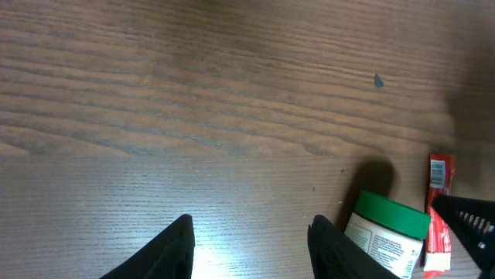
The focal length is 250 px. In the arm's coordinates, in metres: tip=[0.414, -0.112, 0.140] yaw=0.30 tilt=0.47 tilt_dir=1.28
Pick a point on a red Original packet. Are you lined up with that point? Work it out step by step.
Red Original packet: pixel (442, 161)
Going straight down, the gripper lands at: (205, 163)
Error right in the image ≈ 0.286 m
Error up in the image ≈ -0.006 m
Image right, in the arm's axes = (cos(yaw), sin(yaw)) = (cos(0.30), sin(0.30)) = (0.955, 0.296)
Image up, in the arm's axes = (-sin(yaw), cos(yaw)) = (-0.296, 0.955)
Move = error right × image right + error up × image up = 0.286 × (0.955, 0.296) + (-0.006) × (-0.296, 0.955) = (0.275, 0.079) m
Target = tip + move = (0.414, -0.112) + (0.275, 0.079) = (0.689, -0.033) m
Distance to move = √(0.275² + 0.079²) = 0.286 m
Lined up (within 0.02 m)? 0.286 ≥ 0.02, so no
